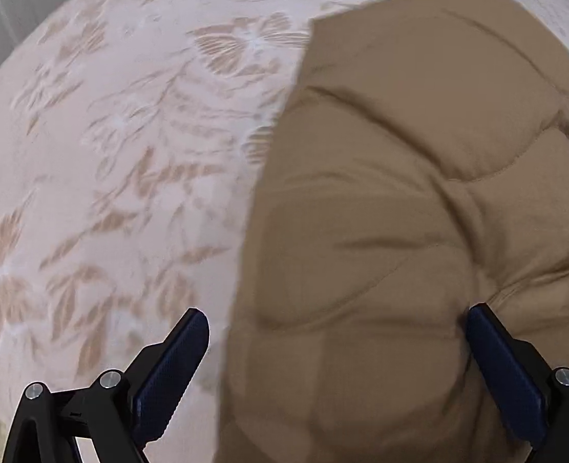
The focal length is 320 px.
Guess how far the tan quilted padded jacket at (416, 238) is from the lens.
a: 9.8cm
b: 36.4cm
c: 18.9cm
a
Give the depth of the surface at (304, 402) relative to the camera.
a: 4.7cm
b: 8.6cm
b
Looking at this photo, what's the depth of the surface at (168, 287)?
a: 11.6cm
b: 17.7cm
b
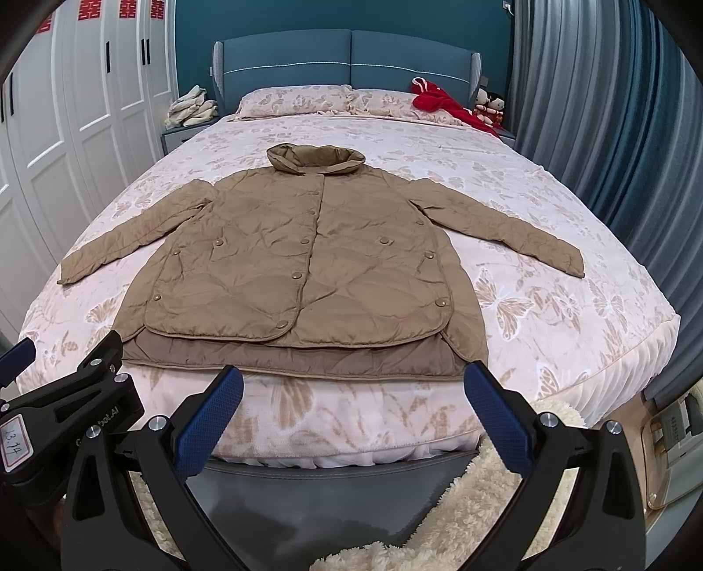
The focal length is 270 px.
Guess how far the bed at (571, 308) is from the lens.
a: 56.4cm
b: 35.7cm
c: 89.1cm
b
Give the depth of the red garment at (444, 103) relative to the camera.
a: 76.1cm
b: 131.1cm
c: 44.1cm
b
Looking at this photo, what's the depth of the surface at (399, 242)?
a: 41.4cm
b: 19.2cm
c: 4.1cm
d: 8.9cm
a
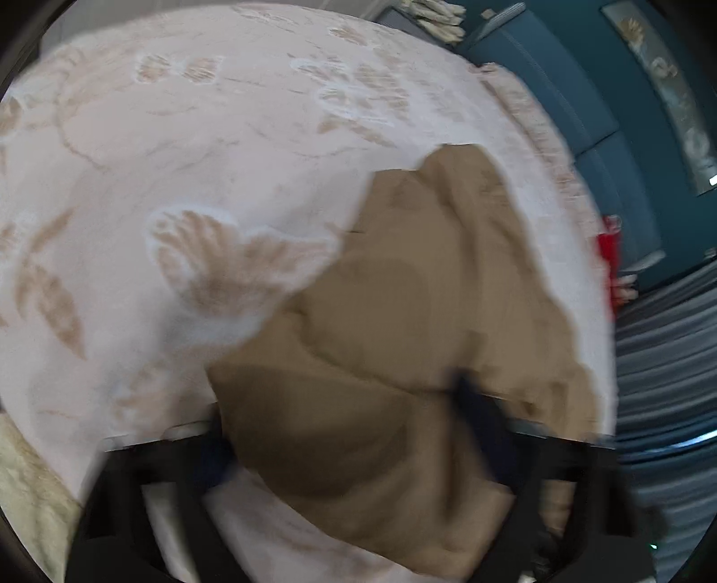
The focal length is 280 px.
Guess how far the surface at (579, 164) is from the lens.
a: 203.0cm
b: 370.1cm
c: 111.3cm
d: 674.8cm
c
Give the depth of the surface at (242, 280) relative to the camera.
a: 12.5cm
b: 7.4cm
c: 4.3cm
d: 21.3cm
a
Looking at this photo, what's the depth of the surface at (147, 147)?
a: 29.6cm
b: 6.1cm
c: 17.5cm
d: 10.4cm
d
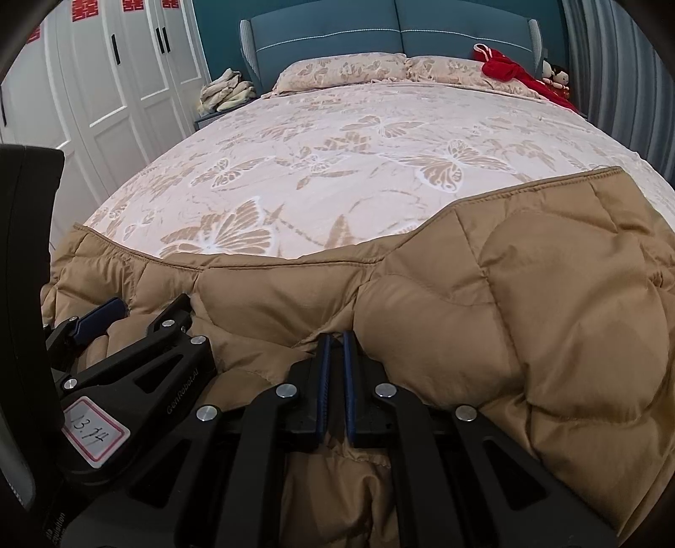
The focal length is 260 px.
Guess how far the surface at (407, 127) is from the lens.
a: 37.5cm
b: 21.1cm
a
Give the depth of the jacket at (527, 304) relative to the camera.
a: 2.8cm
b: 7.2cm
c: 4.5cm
b
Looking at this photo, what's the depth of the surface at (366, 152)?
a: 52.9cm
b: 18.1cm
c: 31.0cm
c
